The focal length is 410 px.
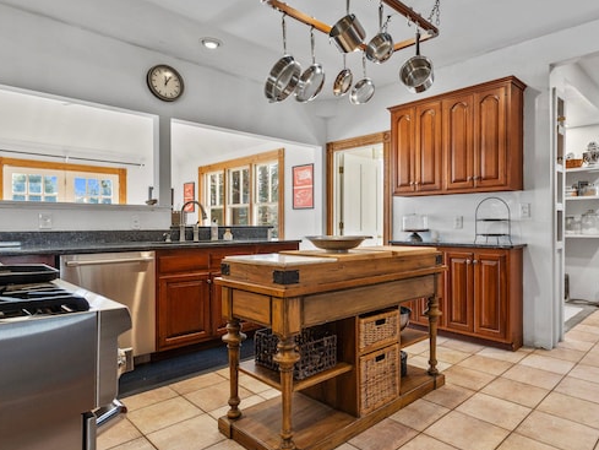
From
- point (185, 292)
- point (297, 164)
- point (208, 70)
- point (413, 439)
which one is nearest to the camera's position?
point (413, 439)

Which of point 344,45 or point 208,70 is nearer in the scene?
point 344,45

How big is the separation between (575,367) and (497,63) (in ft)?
8.64

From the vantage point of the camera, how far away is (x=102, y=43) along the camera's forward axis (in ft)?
11.6

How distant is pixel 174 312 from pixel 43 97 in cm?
195

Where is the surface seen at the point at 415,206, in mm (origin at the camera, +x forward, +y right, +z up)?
(4298, 1246, 196)

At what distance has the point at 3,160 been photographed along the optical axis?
564 cm

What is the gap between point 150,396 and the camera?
2.67m

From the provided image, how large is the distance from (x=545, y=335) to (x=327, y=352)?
2.32 m

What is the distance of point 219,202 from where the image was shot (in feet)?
26.9

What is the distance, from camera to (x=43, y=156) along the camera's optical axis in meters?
5.90

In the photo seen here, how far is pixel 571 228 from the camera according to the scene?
17.7ft

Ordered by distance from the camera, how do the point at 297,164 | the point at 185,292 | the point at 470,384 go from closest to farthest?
the point at 470,384 → the point at 185,292 → the point at 297,164

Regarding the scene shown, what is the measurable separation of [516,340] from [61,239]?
3789 millimetres

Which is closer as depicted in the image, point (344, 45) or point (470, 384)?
point (344, 45)

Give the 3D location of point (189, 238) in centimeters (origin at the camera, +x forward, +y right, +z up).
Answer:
(419, -108, -13)

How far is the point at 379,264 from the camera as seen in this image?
7.08 ft

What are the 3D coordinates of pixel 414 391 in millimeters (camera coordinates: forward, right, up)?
(2438, 695, -1001)

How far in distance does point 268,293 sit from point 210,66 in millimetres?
3078

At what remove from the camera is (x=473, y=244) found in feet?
11.6

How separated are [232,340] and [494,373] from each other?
6.29ft

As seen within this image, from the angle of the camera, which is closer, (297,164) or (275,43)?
(275,43)

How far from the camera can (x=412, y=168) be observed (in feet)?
13.1
